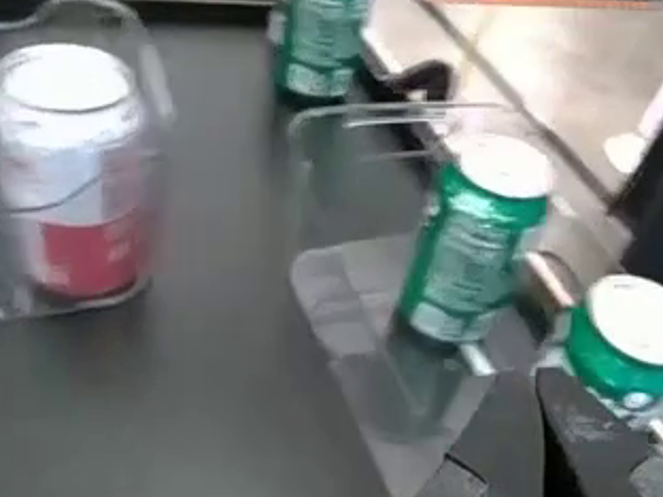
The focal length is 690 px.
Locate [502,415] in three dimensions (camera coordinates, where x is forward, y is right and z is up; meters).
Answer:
(0.083, 0.022, -0.021)

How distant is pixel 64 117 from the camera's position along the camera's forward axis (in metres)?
0.338

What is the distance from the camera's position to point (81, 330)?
405mm

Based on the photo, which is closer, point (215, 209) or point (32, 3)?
point (215, 209)

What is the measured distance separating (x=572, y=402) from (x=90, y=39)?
608mm

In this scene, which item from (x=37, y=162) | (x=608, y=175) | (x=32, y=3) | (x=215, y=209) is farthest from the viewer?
(x=608, y=175)

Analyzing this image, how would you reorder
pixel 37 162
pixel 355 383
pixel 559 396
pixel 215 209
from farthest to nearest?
pixel 215 209
pixel 355 383
pixel 37 162
pixel 559 396

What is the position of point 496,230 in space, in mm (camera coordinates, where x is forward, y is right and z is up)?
(360, 88, 10)

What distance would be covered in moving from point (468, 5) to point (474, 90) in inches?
26.76

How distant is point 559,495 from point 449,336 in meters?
0.348

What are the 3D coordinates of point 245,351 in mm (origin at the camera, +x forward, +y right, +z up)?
(411, -48, -60)

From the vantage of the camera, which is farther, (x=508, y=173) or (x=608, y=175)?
(x=608, y=175)

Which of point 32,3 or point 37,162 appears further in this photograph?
point 32,3

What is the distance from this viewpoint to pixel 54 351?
39.2 cm

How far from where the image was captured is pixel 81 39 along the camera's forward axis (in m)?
0.615

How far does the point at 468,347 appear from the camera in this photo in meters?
0.430

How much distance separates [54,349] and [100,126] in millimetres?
128

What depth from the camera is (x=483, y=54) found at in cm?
254.2

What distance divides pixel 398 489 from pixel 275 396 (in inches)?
3.40

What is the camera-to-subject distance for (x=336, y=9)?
543mm

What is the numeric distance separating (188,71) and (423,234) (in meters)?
0.305

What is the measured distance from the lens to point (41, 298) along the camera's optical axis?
40.9 cm

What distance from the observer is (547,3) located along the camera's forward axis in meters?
3.019
